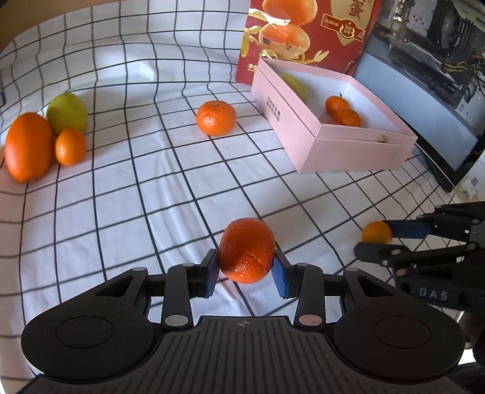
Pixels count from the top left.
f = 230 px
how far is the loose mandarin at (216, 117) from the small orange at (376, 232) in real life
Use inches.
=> They're about 8 inches apart.
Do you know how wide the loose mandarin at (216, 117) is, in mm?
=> About 47 millimeters across.
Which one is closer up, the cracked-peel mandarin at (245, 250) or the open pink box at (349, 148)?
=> The cracked-peel mandarin, I think.
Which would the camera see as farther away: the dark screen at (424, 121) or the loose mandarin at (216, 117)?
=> That's the dark screen.
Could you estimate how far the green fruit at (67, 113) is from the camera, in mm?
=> It's about 191 millimeters away.
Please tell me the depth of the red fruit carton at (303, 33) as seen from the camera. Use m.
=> It's roughly 0.29 meters from the lens.
